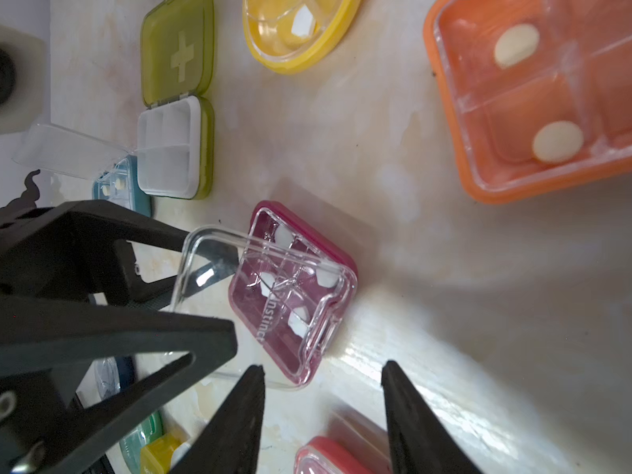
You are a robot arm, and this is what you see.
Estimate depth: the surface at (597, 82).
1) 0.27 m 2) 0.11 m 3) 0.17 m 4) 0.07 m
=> 4) 0.07 m
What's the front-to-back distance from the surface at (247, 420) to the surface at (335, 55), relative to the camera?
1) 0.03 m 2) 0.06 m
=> 2) 0.06 m
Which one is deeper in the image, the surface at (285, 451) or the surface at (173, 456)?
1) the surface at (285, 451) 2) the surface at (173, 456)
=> 2) the surface at (173, 456)
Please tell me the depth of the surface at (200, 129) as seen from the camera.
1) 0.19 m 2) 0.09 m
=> 1) 0.19 m
